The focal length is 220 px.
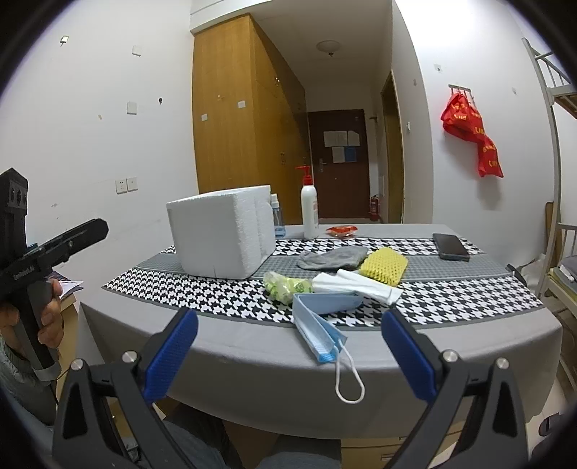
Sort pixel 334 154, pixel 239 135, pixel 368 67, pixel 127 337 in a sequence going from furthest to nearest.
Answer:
pixel 334 154 → pixel 368 67 → pixel 239 135 → pixel 127 337

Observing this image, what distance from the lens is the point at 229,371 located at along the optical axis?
230 mm

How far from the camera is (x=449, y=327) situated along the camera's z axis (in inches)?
8.43

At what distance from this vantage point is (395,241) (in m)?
0.532

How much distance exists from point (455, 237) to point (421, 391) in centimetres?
58.0

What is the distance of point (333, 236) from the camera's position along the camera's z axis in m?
0.613

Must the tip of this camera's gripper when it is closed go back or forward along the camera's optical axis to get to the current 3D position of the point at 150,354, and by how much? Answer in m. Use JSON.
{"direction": "back", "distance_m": 0.064}

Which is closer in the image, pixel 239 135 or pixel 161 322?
pixel 161 322

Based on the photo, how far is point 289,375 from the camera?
21.0 cm

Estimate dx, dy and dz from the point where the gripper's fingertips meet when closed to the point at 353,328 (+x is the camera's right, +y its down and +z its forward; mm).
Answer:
(79, 67, 125)

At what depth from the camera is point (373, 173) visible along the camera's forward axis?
3669 mm

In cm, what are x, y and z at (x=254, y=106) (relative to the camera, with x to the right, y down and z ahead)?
(-26.9, -108.2, 145.9)

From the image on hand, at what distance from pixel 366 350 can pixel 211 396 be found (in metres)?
0.231

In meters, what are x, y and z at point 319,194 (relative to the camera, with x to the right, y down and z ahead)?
(0.571, -0.960, 4.074)

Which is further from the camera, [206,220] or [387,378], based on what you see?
[206,220]

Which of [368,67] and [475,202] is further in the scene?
[368,67]

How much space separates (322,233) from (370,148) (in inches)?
142.39

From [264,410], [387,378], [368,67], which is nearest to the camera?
[387,378]

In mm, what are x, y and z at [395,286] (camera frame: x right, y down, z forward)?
(173, 66, 327)

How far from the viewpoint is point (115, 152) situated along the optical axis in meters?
0.931

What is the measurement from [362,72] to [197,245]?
3.848m

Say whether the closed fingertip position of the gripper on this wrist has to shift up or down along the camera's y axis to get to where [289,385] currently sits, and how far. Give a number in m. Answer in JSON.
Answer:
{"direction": "down", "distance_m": 0.120}

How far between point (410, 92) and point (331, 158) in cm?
252.8

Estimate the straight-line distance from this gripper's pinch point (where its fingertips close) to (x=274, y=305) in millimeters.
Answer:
202

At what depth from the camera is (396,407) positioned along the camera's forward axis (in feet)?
0.603

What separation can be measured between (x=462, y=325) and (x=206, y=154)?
193.7 centimetres

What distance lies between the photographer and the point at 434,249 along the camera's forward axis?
45.6 cm
